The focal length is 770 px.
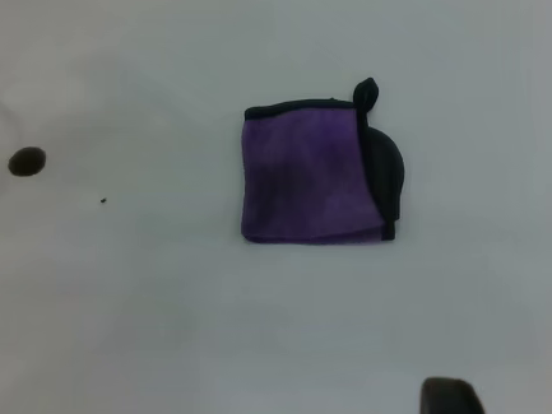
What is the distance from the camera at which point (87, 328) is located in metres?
0.529

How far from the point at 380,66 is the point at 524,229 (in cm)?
18.7

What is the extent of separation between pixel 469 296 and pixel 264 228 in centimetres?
15.1

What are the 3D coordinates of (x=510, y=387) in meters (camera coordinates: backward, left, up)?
(-0.486, -0.148, -0.114)

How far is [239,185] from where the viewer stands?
1.929 ft

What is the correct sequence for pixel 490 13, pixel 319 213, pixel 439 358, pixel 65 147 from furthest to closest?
pixel 490 13 > pixel 65 147 > pixel 319 213 > pixel 439 358

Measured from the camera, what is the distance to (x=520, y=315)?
0.513 meters

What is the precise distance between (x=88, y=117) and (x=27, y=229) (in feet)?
0.363

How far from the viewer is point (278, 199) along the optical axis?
0.571 meters

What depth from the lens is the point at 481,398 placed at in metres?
0.484

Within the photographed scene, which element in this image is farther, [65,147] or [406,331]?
[65,147]

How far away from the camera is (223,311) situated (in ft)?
1.736

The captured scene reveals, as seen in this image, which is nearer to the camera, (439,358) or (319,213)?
(439,358)

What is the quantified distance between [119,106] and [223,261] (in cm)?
17.6

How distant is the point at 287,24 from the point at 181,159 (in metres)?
0.166

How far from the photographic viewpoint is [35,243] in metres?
0.571

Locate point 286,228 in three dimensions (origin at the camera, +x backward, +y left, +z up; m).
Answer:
(-0.558, -0.007, -0.016)

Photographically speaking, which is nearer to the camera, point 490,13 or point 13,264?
point 13,264

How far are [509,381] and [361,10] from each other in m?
0.352

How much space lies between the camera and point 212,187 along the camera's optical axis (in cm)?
58.8

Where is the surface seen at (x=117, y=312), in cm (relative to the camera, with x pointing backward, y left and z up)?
(-53.5, 10.8, -7.3)

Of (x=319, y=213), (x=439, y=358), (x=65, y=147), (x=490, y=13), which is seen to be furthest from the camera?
(x=490, y=13)

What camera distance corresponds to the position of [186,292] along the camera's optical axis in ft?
1.772
